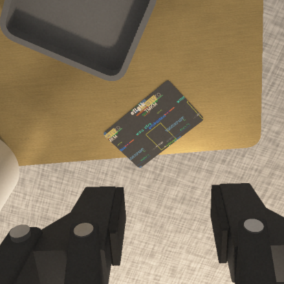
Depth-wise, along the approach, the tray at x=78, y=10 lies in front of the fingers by 23.6 cm.
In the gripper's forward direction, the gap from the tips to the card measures 23.8 cm.
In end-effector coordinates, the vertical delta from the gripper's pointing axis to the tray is 1.8 cm up.
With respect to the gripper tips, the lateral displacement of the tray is 7.2 cm to the left.
